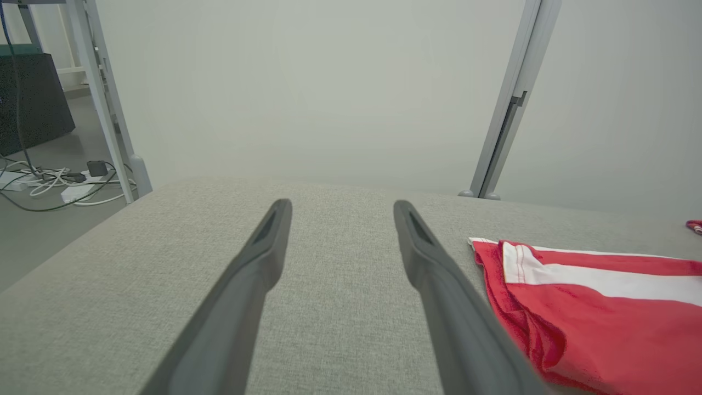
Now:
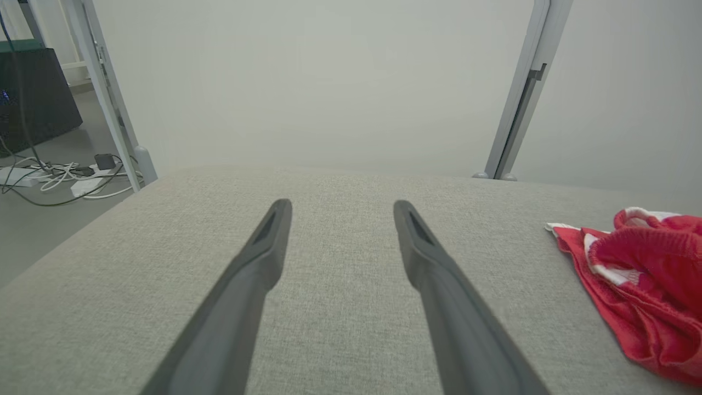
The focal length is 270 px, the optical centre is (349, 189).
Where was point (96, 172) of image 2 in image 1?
[88, 179]
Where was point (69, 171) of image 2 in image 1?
[60, 176]
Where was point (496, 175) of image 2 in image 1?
[480, 194]
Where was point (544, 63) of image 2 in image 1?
[524, 91]
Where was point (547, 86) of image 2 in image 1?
[527, 113]
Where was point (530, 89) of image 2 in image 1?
[512, 114]
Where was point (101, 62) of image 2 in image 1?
[100, 68]
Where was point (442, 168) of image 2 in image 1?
[430, 185]
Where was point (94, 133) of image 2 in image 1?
[86, 138]
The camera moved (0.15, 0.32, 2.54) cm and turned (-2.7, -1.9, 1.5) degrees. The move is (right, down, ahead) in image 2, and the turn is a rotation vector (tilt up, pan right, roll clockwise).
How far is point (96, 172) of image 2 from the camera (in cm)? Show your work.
In image 1: (88, 179)
Lens distortion: too large to triangulate
Depth by eye ≈ 114.3 cm
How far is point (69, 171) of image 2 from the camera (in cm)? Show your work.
In image 1: (60, 176)
Lens distortion: too large to triangulate
Depth by eye ≈ 111.5 cm
